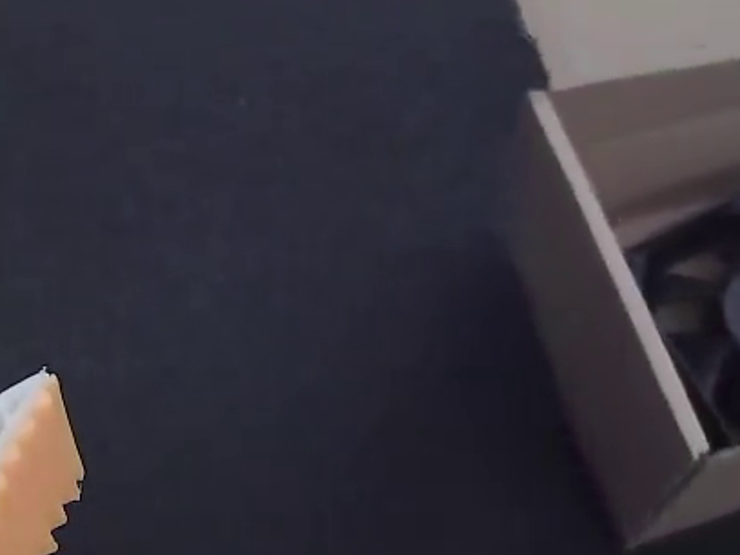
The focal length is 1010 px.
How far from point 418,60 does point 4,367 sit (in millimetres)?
219

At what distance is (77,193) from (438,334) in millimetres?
158

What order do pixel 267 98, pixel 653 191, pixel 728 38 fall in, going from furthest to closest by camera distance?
pixel 267 98
pixel 653 191
pixel 728 38

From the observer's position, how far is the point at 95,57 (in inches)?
16.92

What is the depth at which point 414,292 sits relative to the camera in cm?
37.1

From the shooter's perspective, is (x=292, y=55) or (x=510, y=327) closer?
(x=510, y=327)

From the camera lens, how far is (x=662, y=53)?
12.33 inches

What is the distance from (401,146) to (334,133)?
28 millimetres

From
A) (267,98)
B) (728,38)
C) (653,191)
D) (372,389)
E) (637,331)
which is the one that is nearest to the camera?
(637,331)

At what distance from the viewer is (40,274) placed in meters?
0.373

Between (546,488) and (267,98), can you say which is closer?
(546,488)

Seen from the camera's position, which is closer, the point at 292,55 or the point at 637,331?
the point at 637,331

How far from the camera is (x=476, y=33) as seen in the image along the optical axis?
17.22 inches

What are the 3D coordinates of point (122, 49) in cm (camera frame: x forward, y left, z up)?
(43.2, 11.4, 10.2)

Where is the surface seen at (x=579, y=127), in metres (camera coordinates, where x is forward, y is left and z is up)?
(0.332, -0.071, 0.051)

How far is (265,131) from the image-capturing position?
16.07 inches

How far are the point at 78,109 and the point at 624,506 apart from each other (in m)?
0.277

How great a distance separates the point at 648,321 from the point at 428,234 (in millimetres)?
132

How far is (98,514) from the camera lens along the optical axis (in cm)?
32.6

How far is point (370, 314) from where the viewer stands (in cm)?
36.7

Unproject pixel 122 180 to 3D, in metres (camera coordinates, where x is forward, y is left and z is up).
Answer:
(0.396, 0.102, 0.039)

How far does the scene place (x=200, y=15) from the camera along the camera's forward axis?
0.442 metres

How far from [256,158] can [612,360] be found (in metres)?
0.177
